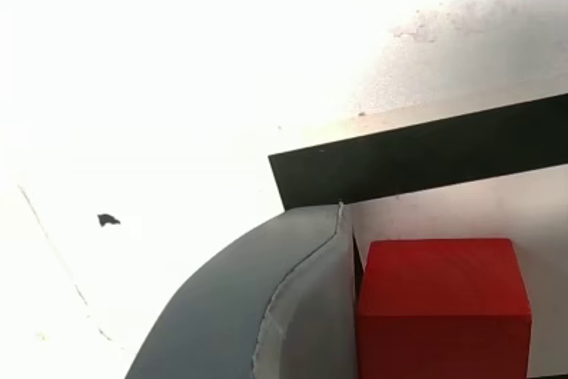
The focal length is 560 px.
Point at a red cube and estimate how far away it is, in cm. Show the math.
Location: (444, 315)
Edges: (358, 336), (530, 336)
Span in pixels = 530 - 358 = 172 px
True span ≈ 3.9 cm
Distance = focal length * true span / span in pixels = 560 * 3.9 / 172 = 12.7 cm
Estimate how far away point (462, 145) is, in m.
0.148
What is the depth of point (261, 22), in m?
0.139
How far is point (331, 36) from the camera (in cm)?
13.9
